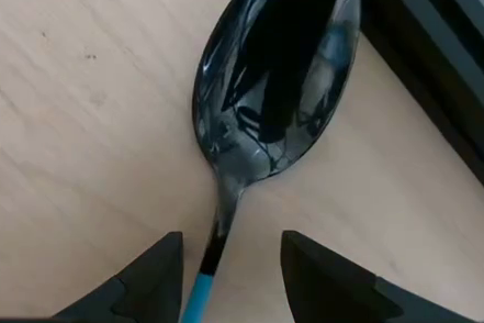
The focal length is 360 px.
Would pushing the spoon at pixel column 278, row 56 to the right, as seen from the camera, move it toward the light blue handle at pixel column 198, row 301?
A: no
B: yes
A
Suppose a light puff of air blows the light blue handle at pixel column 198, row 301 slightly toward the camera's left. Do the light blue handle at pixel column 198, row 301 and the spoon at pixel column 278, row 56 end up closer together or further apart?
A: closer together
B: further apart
B
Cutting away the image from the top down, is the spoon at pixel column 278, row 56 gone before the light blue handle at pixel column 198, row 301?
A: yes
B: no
A
